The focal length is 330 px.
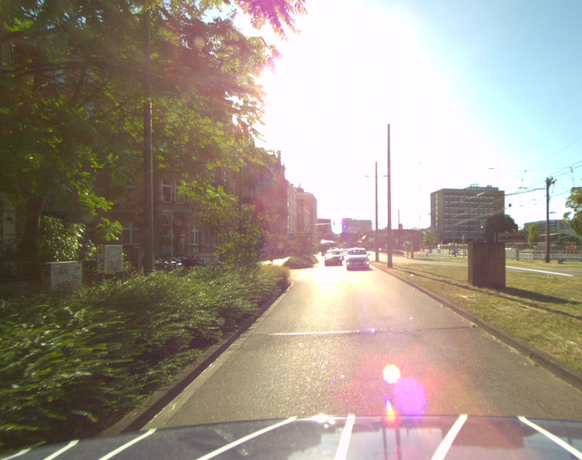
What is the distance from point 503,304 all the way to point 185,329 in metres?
7.99

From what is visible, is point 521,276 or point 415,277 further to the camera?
point 521,276

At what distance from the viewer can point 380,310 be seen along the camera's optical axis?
8.53 m

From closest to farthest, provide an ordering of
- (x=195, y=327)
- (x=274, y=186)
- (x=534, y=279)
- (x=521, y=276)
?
(x=195, y=327) < (x=534, y=279) < (x=521, y=276) < (x=274, y=186)

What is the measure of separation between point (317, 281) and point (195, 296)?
33.2 feet

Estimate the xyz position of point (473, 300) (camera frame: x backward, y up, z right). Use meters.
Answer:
(-8.84, -2.06, 5.40)

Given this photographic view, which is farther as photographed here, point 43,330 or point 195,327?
point 195,327

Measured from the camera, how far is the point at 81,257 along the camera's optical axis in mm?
13784

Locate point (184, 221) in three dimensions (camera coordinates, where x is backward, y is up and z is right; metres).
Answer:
(-32.40, 0.68, -9.11)

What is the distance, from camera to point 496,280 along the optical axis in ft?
34.8

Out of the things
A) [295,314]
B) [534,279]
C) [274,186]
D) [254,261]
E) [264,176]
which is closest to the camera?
[295,314]

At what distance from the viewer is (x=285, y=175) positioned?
259ft

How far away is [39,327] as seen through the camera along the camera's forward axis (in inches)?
155

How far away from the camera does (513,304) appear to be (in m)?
8.11

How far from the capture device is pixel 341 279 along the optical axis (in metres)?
16.5

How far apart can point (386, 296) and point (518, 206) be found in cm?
2575

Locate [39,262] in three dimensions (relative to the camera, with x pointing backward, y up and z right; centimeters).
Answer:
(-1237, -110, -785)

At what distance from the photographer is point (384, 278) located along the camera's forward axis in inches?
678

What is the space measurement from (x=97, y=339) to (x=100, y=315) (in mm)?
813

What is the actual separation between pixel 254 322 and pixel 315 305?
2.70 meters

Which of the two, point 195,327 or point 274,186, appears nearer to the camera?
point 195,327

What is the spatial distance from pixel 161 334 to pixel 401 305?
669 cm

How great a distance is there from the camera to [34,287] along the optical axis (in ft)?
38.1
